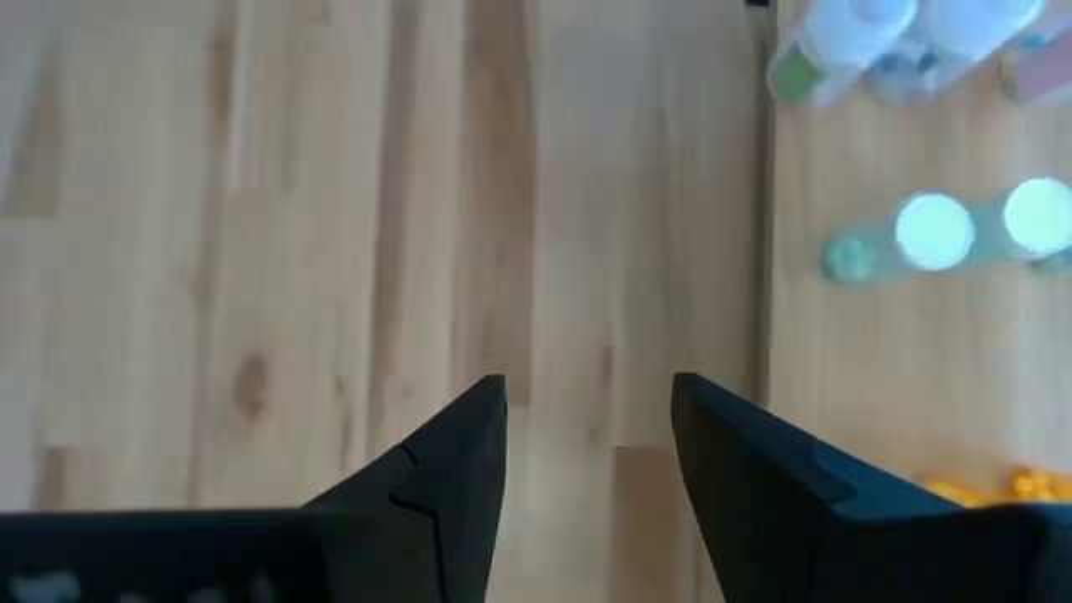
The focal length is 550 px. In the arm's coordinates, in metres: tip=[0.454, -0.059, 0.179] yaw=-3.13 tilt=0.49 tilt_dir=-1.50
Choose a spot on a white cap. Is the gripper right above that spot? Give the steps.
White cap: at (855, 27)
Going straight down, the gripper lands at: (577, 380)
Offset right in the picture ≈ 0.101 m
Offset up in the picture ≈ 0.131 m
Picture right, in the arm's axes = (cos(yaw), sin(yaw)) = (cos(-3.13), sin(-3.13)) = (-1.000, -0.012)
Picture up, in the arm's axes = (-sin(yaw), cos(yaw)) = (0.012, -1.000)
Move = offset right * picture right + offset up * picture up = 0.101 * (-1.000, -0.012) + 0.131 * (0.012, -1.000) = (-0.099, -0.132) m
New position = tip + move = (0.454, -0.059) + (-0.099, -0.132) = (0.355, -0.191) m
Distance to move = sqrt((-0.099)^2 + (-0.132)^2) = 0.165 m
Lined up (within 0.02 m)? 0.165 >= 0.02, so no
